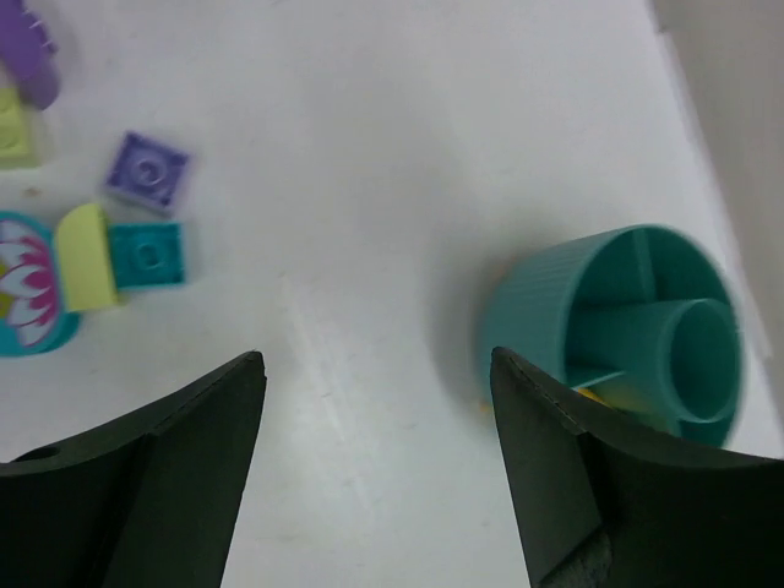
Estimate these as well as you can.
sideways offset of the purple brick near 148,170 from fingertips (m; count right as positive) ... -0.117
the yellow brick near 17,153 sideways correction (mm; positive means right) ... -166
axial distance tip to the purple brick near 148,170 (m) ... 0.122
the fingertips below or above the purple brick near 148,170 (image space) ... below
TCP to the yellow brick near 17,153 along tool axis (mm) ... 111
